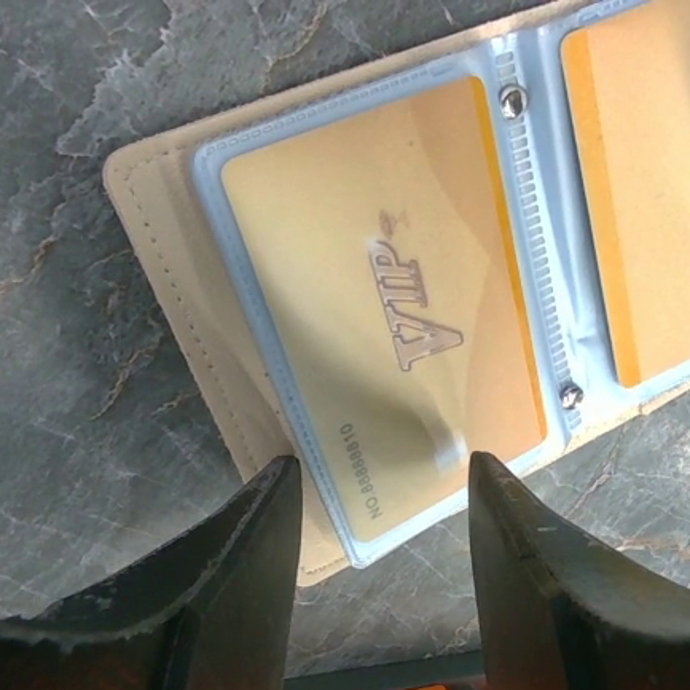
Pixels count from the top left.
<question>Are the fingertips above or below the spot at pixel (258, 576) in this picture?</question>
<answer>Above</answer>
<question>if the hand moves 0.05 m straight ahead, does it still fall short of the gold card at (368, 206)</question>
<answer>No</answer>
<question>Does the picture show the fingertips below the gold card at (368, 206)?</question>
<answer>Yes</answer>
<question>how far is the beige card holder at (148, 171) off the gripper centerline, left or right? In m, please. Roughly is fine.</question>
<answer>left 0.04</answer>
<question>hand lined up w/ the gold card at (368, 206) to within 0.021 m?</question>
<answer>No</answer>
